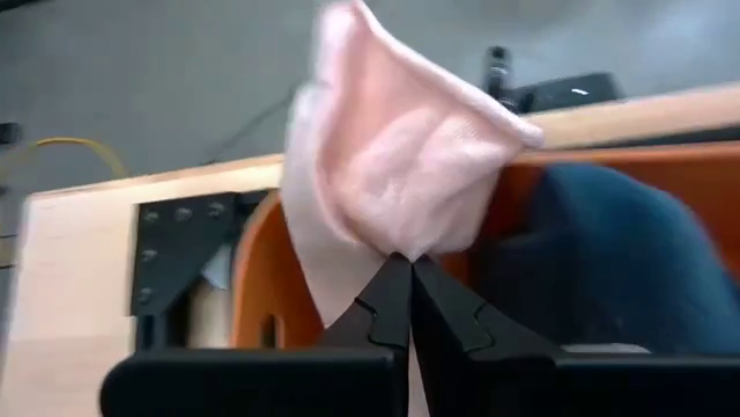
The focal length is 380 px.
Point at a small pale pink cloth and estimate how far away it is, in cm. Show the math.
Location: (405, 140)
Edge pixels: (290, 125), (462, 248)
Apparent size = √((462 − 290)² + (248 − 125)²) = 211 px
Real size ≈ 6.4 cm
Distance from the camera = focal length × real size / apparent size = 380 × 6.4 / 211 = 11.5 cm
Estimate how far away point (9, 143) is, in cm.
151.3
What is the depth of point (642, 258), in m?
0.089
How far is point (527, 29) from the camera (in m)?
1.153
